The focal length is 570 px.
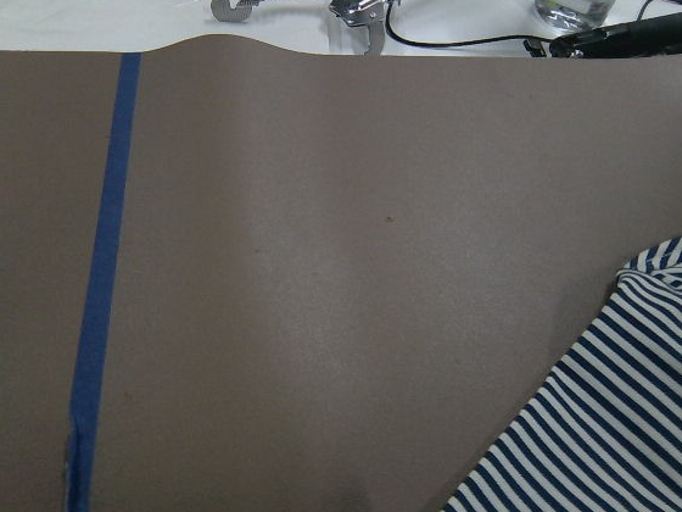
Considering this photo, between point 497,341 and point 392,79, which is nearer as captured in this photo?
point 497,341

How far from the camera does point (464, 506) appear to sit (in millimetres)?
189

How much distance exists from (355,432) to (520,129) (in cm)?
18.6

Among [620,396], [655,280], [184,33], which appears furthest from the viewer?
[184,33]

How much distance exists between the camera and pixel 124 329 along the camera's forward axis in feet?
0.697

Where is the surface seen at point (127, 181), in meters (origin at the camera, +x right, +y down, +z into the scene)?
(-0.096, -0.034, 0.252)

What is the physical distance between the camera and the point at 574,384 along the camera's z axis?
22.2cm

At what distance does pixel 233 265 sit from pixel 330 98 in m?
0.115

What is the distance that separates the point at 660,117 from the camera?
319 mm

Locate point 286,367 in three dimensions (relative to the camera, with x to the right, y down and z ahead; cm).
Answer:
(-2.0, 4.2, 21.1)

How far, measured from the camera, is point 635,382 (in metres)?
0.220

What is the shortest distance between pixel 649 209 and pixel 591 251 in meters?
0.046

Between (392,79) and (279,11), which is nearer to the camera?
(392,79)

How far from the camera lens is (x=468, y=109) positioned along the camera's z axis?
0.306m

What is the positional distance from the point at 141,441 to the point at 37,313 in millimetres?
67

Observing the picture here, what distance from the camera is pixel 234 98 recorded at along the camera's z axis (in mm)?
289

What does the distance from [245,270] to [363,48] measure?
0.324 meters

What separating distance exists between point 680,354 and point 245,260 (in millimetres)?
176

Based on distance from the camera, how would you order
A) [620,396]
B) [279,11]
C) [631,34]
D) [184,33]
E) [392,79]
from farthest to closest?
[279,11], [184,33], [631,34], [392,79], [620,396]

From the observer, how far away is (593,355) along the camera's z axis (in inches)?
8.91

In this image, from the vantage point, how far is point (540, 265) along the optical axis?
252mm

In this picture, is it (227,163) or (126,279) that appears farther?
(227,163)

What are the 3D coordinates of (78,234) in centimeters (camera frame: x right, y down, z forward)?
(-10.9, -0.9, 23.4)
